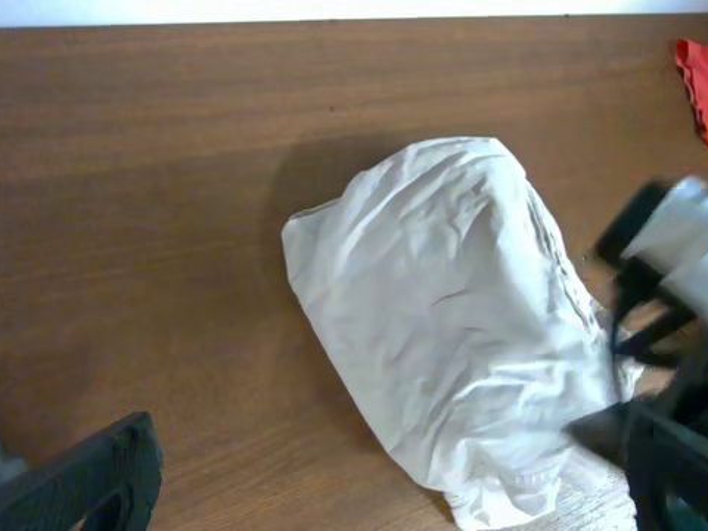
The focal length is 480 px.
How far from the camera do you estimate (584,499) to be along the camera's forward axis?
1.325ft

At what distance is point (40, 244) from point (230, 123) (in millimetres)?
182

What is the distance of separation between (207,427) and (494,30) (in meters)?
0.548

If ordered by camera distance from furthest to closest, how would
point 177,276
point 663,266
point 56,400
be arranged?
point 177,276
point 56,400
point 663,266

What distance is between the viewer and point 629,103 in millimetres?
602

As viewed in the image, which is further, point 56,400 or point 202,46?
point 202,46

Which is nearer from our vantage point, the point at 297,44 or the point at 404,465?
the point at 404,465

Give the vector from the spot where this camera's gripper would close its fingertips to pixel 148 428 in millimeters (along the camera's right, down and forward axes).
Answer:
(-47, -2, 2)

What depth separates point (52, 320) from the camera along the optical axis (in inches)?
14.14

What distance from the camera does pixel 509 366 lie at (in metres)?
0.329

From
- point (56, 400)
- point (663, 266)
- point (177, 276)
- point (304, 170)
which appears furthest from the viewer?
point (304, 170)

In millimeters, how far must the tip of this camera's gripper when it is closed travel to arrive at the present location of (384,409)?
279

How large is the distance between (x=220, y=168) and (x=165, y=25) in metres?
0.159

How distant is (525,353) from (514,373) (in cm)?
1.7

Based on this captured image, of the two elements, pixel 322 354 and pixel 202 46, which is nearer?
pixel 322 354

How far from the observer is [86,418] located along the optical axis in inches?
13.49

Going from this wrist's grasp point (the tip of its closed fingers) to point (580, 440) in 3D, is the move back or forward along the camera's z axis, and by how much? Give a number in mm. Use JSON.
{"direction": "forward", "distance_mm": 140}

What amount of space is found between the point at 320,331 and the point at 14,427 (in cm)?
21.1

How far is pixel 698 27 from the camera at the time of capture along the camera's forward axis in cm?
70.9

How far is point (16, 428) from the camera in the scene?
1.090 ft

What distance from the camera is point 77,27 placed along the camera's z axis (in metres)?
0.444

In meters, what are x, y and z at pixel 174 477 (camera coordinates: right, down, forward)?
(-0.124, 0.147, 0.342)

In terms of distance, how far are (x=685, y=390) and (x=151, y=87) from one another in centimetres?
45.8

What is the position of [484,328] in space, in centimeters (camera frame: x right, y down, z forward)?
(9.5, 4.6, 34.1)

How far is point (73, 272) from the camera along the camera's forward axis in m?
0.373

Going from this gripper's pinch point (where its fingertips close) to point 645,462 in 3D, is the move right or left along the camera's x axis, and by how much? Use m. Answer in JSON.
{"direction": "right", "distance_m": 0.047}

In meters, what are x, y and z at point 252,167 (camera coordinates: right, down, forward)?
(-0.089, -0.088, 0.438)
